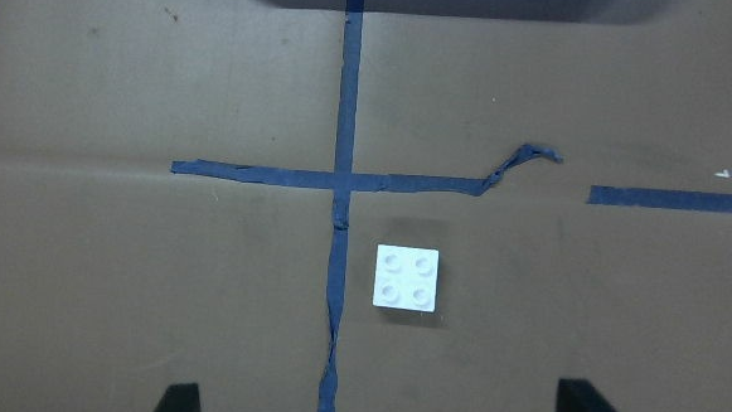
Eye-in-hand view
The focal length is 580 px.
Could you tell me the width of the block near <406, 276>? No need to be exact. About 0.03 metres
